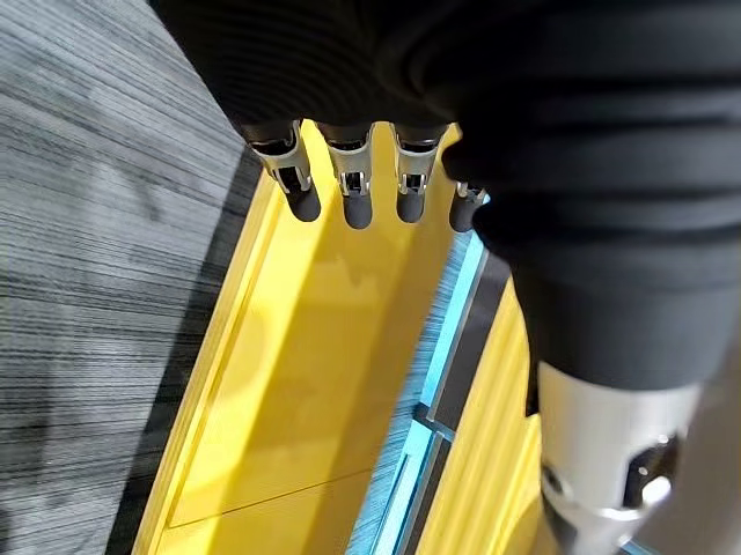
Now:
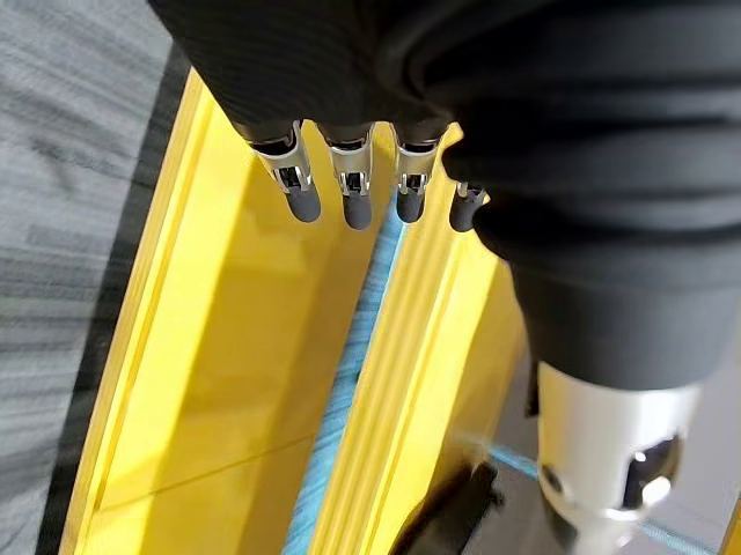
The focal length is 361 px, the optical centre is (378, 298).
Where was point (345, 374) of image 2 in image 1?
[403, 405]
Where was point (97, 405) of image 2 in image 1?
[178, 418]
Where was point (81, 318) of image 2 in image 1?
[168, 332]
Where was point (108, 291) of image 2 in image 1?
[194, 309]
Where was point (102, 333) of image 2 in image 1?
[185, 347]
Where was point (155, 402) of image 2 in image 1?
[230, 420]
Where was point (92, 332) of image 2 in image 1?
[176, 346]
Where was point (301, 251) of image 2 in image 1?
[372, 277]
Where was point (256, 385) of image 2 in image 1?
[321, 410]
